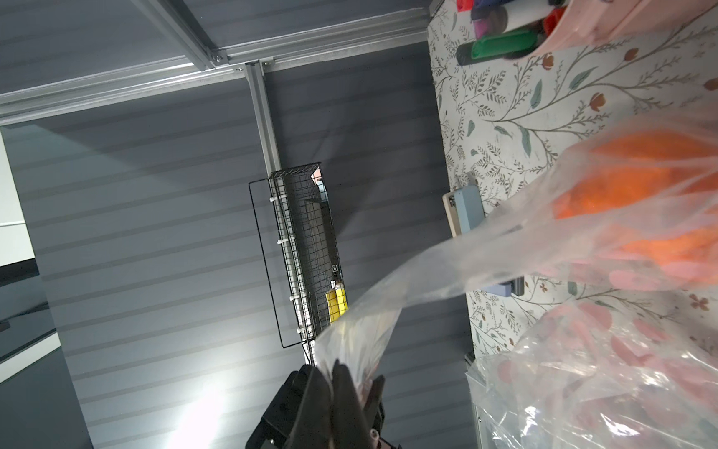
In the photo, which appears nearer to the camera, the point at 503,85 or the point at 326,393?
the point at 326,393

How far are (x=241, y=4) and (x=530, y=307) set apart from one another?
2.109 ft

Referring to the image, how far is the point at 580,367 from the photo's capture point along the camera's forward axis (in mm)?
273

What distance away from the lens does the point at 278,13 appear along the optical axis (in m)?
0.491

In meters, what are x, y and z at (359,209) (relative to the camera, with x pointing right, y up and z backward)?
(-0.004, 0.033, -0.648)

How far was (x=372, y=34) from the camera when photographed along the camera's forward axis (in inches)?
23.23

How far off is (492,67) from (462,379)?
66.2 centimetres

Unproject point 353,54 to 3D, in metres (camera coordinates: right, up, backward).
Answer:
(-0.015, 0.348, -0.608)

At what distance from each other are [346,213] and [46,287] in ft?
2.291

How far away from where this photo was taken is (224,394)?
65.5 cm

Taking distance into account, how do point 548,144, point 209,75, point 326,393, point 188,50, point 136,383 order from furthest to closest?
1. point 136,383
2. point 209,75
3. point 188,50
4. point 548,144
5. point 326,393

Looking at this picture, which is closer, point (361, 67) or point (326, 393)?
point (326, 393)

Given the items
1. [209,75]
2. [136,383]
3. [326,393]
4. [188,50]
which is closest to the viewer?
[326,393]

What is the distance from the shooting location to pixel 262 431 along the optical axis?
19.2 centimetres

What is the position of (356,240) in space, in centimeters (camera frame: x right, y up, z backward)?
(-0.9, -3.4, -65.6)

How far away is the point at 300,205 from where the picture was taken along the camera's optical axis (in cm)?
61.4

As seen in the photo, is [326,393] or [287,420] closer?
[326,393]

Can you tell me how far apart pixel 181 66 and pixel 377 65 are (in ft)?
1.349

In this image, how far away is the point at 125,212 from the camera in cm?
58.1

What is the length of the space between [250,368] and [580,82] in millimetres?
751

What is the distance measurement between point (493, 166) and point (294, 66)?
0.444 meters

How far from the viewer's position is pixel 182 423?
64.9 cm

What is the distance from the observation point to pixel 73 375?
60.3cm
